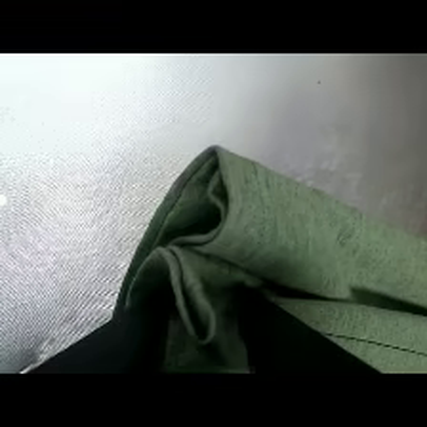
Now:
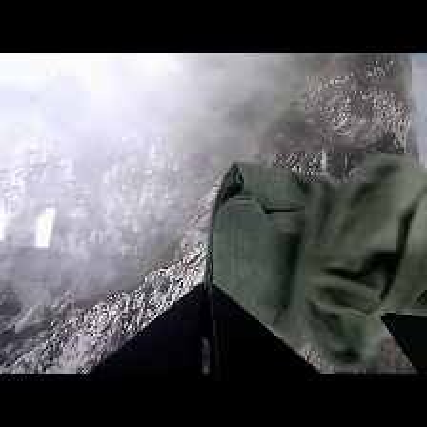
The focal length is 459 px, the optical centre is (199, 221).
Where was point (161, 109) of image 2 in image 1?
out of view
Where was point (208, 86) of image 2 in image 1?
out of view
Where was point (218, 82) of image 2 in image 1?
out of view
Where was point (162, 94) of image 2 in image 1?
out of view
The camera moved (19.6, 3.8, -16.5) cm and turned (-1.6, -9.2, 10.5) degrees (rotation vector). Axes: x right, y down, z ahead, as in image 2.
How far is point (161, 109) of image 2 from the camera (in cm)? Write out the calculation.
Same point in image 1: out of view, so can't triangulate
Depth ≈ 37.5 cm
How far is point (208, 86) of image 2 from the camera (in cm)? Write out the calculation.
Same point in image 1: out of view, so can't triangulate
Depth ≈ 38.3 cm
